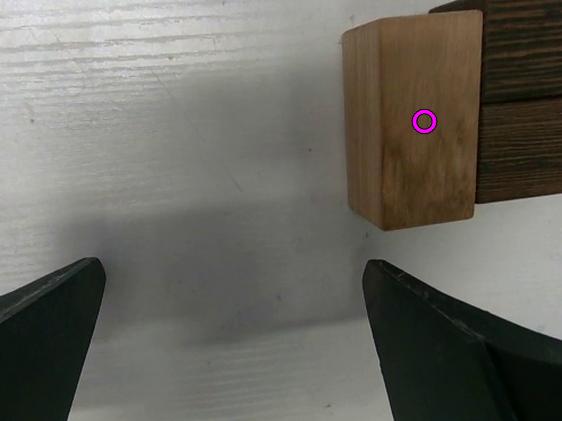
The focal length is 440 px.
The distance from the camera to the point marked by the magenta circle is 12.1 cm.
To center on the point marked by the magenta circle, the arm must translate right.
